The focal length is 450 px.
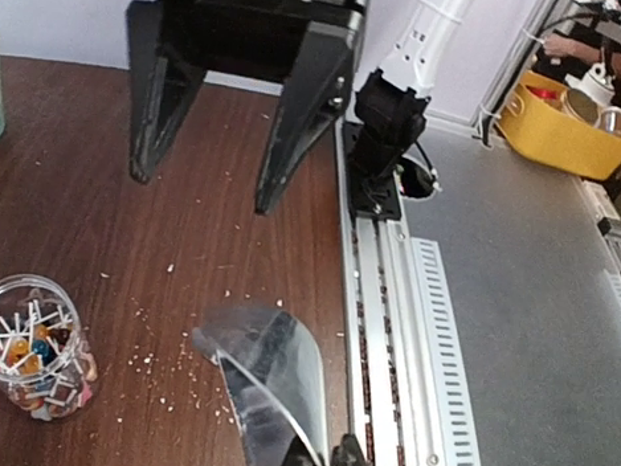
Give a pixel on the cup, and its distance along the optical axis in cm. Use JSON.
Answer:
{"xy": [32, 347], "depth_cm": 29.2}

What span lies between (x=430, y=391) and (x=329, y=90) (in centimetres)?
34.6

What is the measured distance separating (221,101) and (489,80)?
1.532 ft

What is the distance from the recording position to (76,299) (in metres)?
0.386

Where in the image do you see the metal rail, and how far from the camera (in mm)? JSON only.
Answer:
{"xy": [395, 331], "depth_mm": 454}

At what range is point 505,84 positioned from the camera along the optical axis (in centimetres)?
71.3

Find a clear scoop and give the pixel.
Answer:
(270, 376)

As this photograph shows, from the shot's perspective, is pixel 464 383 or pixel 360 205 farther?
pixel 360 205

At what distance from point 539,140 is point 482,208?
223 mm

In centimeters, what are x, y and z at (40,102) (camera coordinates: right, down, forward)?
(-39.5, -18.7, 55.1)

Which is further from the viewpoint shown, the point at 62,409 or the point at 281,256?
the point at 281,256

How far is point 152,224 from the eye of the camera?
469mm

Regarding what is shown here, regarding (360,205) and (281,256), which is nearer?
(281,256)

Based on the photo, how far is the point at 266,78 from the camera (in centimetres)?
21.5

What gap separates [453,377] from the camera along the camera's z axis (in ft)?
1.420

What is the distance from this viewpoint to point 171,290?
42.2 centimetres

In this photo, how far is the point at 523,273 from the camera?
0.566 m

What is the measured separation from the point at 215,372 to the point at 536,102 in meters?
0.672

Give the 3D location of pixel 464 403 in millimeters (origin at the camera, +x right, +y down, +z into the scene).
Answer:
(155, 174, 414)

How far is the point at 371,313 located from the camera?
464 mm
